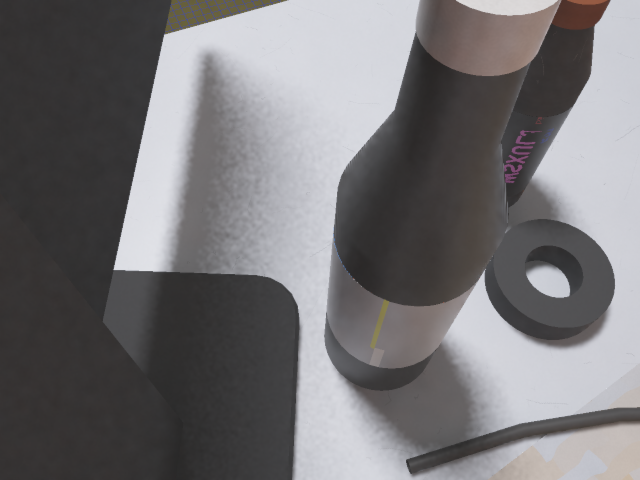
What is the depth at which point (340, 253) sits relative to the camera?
0.724 ft

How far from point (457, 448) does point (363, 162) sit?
0.569 feet

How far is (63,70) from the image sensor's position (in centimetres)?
20.5

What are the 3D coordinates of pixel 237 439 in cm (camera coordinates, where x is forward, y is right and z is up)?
(29.3, -4.0, -9.7)

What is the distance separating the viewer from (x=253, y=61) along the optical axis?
1.403ft

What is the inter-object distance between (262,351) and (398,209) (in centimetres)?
15.9

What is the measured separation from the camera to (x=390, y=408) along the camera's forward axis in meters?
0.312

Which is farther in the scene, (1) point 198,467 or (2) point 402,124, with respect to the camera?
(1) point 198,467

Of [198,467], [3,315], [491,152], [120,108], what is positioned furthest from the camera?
[198,467]

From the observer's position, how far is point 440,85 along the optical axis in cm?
14.4

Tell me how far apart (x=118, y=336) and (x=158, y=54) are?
5.98 inches

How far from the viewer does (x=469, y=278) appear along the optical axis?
206 millimetres

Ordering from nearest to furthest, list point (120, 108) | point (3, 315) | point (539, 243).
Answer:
1. point (3, 315)
2. point (120, 108)
3. point (539, 243)

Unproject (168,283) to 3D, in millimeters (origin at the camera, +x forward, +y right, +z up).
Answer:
(332, -83, -24)

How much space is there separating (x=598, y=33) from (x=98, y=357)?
0.431 m

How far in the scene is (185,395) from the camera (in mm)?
303

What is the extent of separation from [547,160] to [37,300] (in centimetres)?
33.9

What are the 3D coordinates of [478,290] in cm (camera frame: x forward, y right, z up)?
(34.6, 9.1, -2.9)

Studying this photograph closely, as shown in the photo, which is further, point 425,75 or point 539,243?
point 539,243

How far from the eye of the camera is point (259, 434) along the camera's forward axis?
295 mm

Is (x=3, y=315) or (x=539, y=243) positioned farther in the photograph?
(x=539, y=243)

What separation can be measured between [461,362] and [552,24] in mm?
174

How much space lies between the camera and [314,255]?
0.354m
